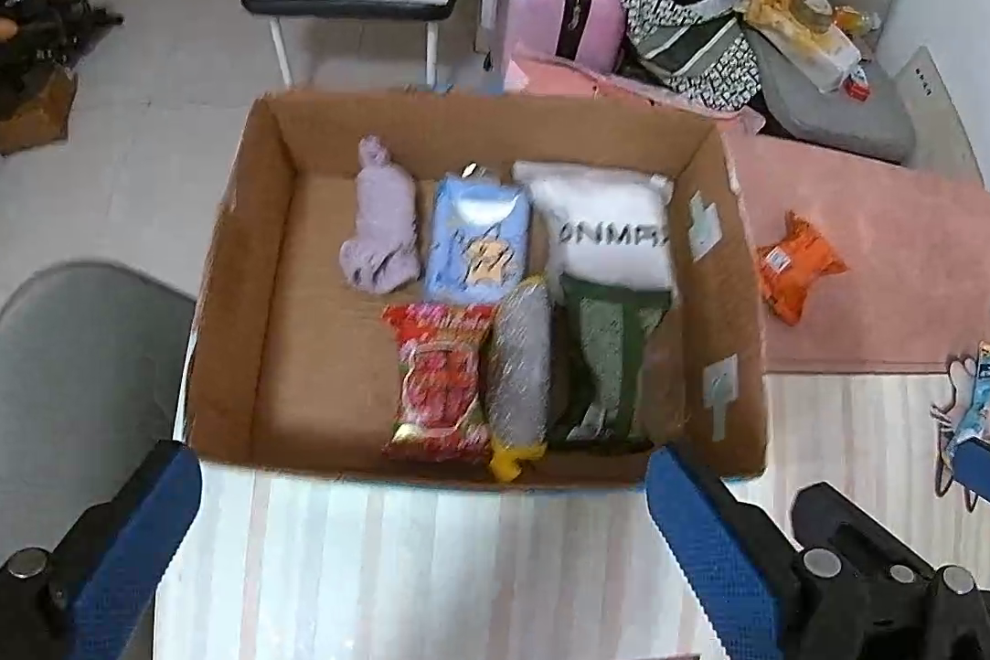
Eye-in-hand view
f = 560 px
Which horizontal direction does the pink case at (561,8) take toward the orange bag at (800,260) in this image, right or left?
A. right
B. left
A.
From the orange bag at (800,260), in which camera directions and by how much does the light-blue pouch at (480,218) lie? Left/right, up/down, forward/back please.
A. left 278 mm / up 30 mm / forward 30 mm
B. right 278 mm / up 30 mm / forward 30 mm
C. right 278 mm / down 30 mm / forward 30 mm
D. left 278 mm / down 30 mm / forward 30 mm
A.
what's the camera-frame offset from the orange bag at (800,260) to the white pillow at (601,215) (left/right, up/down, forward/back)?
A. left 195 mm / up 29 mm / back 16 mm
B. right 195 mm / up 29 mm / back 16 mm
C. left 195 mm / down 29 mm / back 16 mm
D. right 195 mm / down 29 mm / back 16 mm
A.
